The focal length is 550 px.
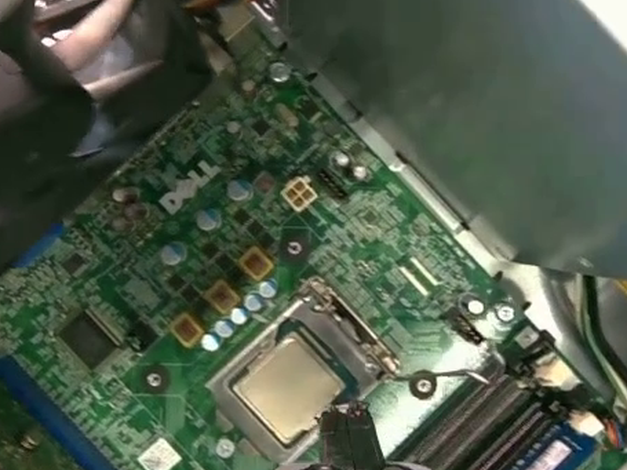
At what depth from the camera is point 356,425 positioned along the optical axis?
0.141 m

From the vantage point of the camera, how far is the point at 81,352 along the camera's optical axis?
0.214 m

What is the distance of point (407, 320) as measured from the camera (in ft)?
0.729

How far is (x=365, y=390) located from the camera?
0.218 m

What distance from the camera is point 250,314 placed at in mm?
216

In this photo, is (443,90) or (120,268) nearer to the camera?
(443,90)

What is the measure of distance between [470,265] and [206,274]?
107mm

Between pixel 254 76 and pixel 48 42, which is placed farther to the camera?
pixel 254 76

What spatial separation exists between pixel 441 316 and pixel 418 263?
0.076 feet

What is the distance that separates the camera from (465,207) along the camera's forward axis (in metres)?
0.212

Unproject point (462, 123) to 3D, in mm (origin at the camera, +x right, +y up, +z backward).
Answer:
(42, 31, -151)

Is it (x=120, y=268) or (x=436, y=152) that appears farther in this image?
(x=120, y=268)

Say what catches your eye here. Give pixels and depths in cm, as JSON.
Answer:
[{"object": "cpu", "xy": [287, 389], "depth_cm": 21.5}]

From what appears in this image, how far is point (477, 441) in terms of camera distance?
22.1 cm

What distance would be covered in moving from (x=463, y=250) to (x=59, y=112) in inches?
6.38

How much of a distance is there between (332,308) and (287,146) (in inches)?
2.63

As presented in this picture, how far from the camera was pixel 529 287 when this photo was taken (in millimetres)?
234

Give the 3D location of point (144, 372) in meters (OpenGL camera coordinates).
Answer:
(-0.067, -0.054, -0.217)
